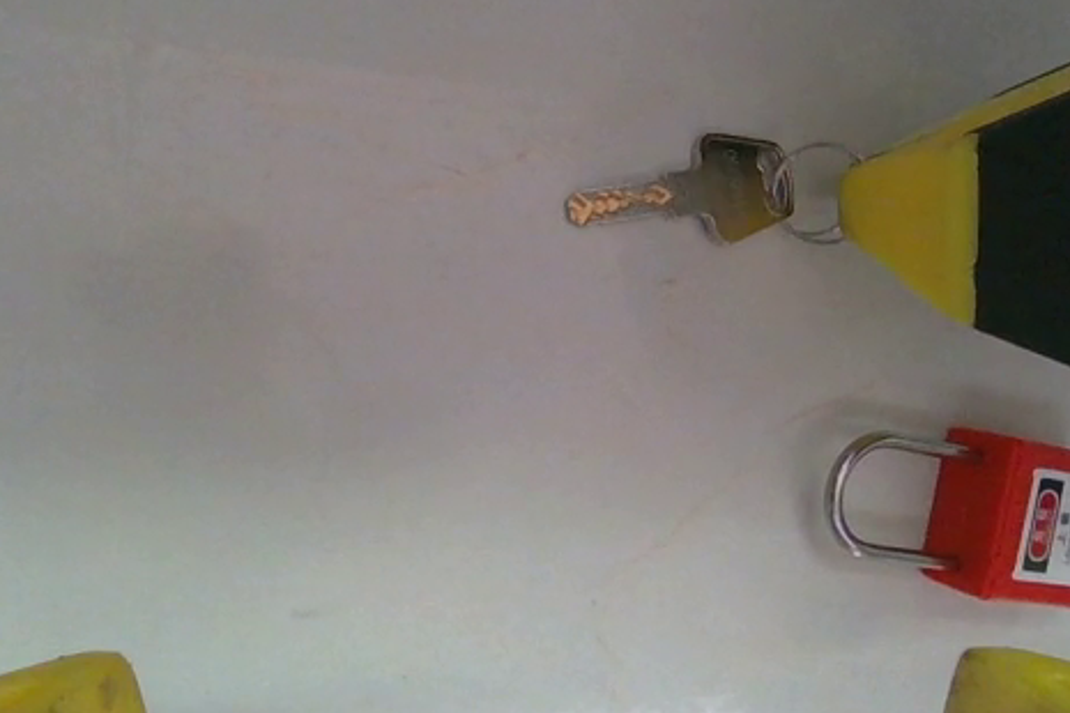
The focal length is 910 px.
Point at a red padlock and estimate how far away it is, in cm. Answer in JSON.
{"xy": [1029, 518], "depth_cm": 21.1}
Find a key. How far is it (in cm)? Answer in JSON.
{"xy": [735, 189], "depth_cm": 19.7}
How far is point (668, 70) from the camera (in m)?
0.19
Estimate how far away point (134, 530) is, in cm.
16.1
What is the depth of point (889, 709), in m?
0.23
